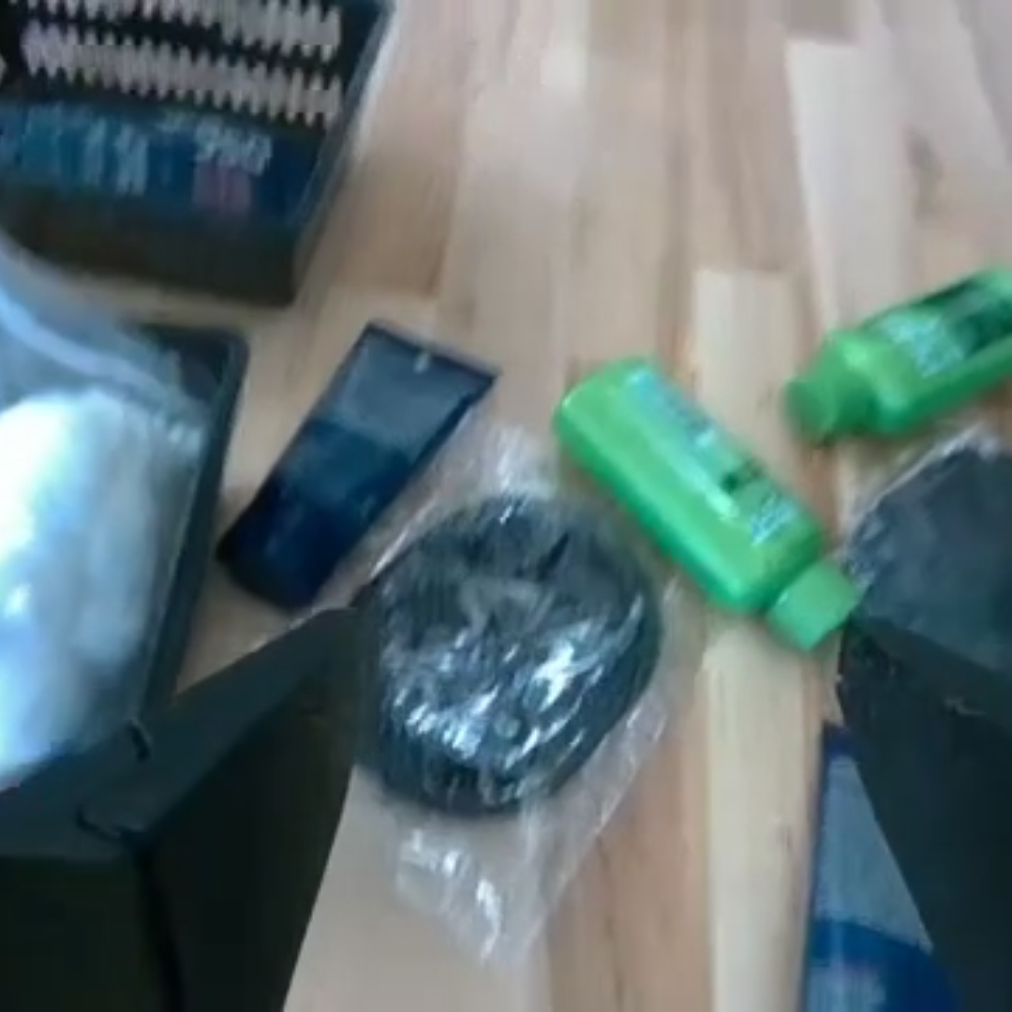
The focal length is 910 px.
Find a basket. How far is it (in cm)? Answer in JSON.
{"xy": [262, 60], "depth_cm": 31.4}
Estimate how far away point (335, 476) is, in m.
0.241
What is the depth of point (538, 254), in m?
0.320
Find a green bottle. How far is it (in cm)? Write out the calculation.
Location: (735, 532)
Endpoints: (585, 382), (832, 628)
Size in the image = √((832 − 585)² + (628 − 382)²) = 349 px
Physical size ≈ 9.6 cm
Distance = focal length × physical size ÷ size in the image = 910 × 9.6 ÷ 349 = 25.0 cm
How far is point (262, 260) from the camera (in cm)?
27.1
